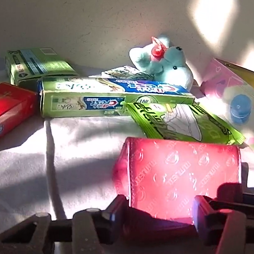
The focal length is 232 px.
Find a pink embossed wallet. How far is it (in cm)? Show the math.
Location: (180, 171)
Endpoints: (172, 235), (179, 140)
Apparent size = sqrt((179 - 172)^2 + (235 - 140)^2) = 95 px
Real size ≈ 6.5 cm
Depth = focal length * real size / apparent size = 232 * 6.5 / 95 = 15.9 cm
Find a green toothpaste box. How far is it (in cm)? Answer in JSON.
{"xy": [115, 97], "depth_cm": 24.6}
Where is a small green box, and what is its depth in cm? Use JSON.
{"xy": [37, 66], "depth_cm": 24.4}
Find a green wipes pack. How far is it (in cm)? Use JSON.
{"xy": [183, 124], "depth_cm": 24.5}
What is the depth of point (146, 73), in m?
0.34
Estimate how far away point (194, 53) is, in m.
0.41
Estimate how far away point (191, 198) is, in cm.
15.3
